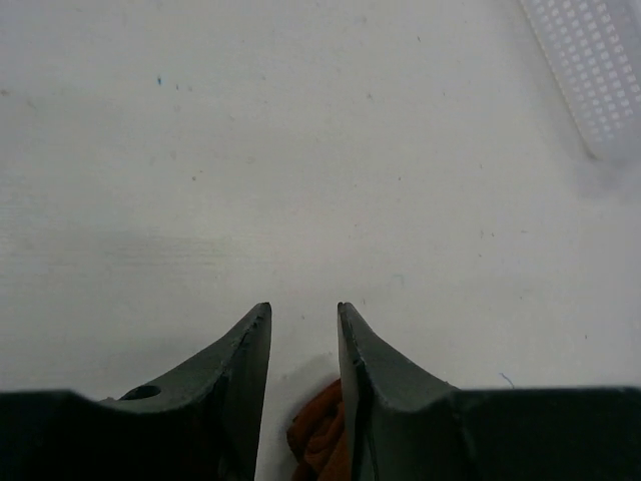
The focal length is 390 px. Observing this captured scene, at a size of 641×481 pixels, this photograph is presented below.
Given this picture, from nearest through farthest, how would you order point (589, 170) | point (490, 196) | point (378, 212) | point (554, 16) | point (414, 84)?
1. point (378, 212)
2. point (414, 84)
3. point (490, 196)
4. point (554, 16)
5. point (589, 170)

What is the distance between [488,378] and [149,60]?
35.5cm

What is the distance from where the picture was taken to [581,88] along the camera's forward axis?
42.5 cm

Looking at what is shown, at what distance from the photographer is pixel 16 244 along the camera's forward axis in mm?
195

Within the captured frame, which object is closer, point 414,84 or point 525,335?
point 414,84

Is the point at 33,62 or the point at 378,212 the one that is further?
the point at 378,212

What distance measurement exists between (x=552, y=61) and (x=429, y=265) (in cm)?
30.3

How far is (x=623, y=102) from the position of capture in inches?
15.52

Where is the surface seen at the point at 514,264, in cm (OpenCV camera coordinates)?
(18.0, 1.9, 37.4)

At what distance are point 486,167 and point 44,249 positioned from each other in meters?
0.35

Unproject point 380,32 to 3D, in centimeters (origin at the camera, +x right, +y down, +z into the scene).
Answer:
(4.5, -17.9, 32.9)

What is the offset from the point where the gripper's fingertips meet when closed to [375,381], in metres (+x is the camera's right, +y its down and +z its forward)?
(0.018, 0.003, -0.071)

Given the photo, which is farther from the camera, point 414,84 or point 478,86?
point 478,86

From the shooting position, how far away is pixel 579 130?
0.46 metres

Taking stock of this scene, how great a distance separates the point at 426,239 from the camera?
324mm

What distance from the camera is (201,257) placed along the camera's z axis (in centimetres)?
23.7

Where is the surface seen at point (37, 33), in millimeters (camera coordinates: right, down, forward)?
(-158, -114, 211)

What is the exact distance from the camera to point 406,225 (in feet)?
1.04

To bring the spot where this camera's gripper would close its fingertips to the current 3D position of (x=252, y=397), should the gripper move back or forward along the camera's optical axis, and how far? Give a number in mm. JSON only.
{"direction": "back", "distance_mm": 46}

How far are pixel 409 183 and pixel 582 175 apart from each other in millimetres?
264

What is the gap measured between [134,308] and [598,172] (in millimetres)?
518

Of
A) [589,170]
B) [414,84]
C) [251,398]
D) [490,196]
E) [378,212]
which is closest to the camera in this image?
[251,398]

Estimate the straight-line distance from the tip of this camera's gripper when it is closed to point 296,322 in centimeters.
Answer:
11.7

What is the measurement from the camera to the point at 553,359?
0.39 metres

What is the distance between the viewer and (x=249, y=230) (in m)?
0.25

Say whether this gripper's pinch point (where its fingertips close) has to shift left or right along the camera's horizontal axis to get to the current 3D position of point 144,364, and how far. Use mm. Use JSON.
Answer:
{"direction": "left", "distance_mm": 93}

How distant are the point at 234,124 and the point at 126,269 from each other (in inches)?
4.47
